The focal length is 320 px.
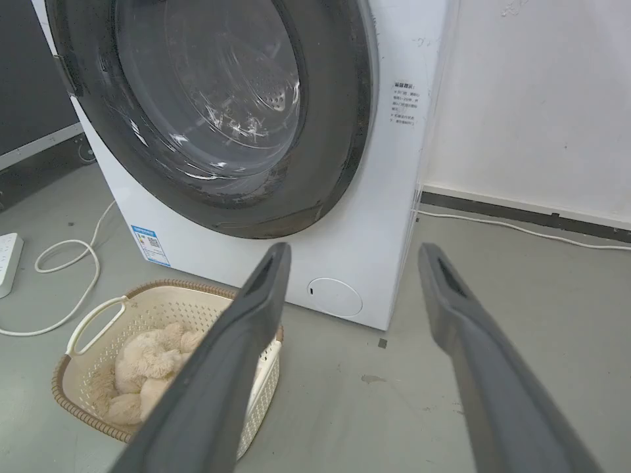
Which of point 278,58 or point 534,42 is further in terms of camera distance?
point 534,42

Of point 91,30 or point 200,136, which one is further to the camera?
point 200,136

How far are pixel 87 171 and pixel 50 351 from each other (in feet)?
2.786

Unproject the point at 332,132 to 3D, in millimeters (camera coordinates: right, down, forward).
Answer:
(20, -122, 375)

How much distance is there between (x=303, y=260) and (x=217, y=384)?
0.530m

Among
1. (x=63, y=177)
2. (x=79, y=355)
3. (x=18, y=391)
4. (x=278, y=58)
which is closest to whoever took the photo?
(x=278, y=58)

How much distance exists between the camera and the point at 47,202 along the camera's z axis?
1.125 meters

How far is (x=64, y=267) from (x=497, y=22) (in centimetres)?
121.0

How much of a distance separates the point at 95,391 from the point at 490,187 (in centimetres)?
101.5

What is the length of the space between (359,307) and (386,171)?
11.75 inches

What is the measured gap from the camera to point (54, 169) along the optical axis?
4.315 ft

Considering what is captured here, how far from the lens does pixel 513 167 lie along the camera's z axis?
2.791 feet

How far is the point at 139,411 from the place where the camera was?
0.508m

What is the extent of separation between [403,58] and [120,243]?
2.922ft

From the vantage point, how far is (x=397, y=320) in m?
0.690

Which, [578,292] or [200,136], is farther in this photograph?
[578,292]

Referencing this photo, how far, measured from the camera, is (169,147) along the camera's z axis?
556mm

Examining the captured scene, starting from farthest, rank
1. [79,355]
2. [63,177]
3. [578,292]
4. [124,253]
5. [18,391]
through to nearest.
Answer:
[63,177], [124,253], [578,292], [18,391], [79,355]

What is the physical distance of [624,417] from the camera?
49.9cm

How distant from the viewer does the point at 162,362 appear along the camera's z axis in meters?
0.493

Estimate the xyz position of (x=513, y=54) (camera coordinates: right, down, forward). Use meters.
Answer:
(0.463, -0.430, 0.704)

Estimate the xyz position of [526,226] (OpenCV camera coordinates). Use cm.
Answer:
(63.3, -2.9, 90.9)

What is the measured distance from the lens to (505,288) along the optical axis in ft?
2.442
